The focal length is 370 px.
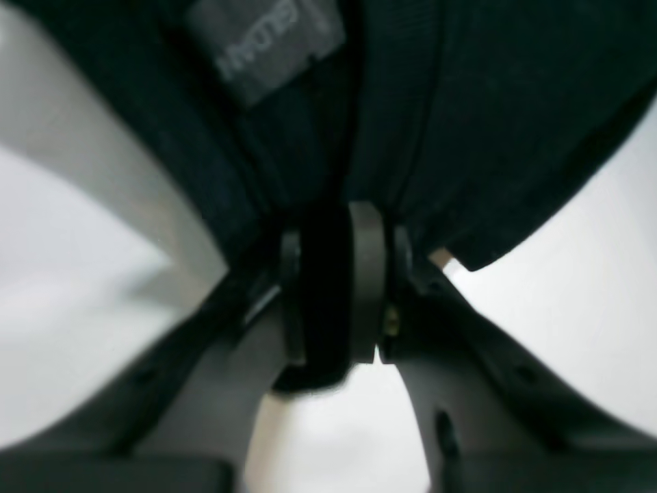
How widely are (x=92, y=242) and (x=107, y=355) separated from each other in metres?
0.035

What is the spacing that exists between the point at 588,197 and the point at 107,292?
18.8 centimetres

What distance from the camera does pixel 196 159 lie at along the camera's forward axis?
110 millimetres

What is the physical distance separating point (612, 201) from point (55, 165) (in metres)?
0.212

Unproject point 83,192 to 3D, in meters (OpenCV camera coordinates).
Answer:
(-0.076, -0.017, 0.118)

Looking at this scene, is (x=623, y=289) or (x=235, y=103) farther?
(x=623, y=289)

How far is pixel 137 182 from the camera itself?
120 millimetres

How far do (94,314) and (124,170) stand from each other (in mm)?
46

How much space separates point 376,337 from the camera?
0.314 feet

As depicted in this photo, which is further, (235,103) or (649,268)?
(649,268)

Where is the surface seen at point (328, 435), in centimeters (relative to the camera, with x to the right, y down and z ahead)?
(0.0, 6.3, 12.3)

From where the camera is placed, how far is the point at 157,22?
108 mm

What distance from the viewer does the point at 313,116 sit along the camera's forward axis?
115 mm

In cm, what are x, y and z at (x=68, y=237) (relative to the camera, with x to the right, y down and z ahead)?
(-8.0, -0.3, 11.6)

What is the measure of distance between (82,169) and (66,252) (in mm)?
26

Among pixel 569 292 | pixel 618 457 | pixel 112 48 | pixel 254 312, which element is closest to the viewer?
pixel 618 457

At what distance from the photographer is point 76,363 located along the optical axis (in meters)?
0.114

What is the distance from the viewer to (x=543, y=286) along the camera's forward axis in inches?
5.98

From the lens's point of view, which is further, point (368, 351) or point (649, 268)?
point (649, 268)

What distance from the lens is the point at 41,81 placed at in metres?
0.118

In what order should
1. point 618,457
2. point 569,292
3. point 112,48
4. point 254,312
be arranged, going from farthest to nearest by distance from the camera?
point 569,292 → point 112,48 → point 254,312 → point 618,457

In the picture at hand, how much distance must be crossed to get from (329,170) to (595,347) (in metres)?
0.134

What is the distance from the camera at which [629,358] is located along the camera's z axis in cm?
15.1
